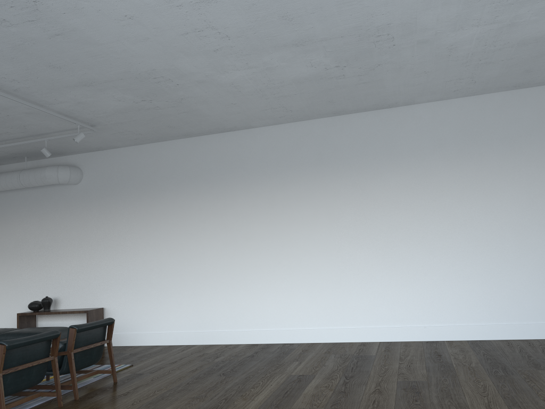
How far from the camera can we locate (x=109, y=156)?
7.93m

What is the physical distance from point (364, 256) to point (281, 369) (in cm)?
213

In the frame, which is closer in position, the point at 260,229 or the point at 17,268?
the point at 260,229

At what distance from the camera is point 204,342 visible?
281 inches

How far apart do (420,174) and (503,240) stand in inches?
53.5

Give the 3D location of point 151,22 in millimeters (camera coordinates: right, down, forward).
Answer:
(-999, -1510, 3910)

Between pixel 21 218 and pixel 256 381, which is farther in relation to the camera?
pixel 21 218

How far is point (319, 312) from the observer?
670 centimetres

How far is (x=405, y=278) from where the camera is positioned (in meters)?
6.42

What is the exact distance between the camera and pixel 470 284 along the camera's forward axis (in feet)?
20.3

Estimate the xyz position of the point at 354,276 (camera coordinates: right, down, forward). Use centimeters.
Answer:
(115, 100, 662)

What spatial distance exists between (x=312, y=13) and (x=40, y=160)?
20.6 ft

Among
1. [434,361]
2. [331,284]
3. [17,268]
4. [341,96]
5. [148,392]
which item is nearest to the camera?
[148,392]

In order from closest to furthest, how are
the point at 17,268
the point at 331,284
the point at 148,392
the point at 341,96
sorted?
the point at 148,392 < the point at 341,96 < the point at 331,284 < the point at 17,268

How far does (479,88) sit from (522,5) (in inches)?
84.5

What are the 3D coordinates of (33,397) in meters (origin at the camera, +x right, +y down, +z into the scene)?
(-2.18, 1.76, 4.31)

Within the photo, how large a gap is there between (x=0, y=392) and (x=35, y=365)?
0.41 m

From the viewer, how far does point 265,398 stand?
4171 mm

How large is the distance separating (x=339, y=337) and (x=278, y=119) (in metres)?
3.22

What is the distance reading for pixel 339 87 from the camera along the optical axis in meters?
5.72

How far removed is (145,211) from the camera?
25.1ft

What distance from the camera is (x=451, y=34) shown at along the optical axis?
450 centimetres

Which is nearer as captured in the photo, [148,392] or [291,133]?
[148,392]
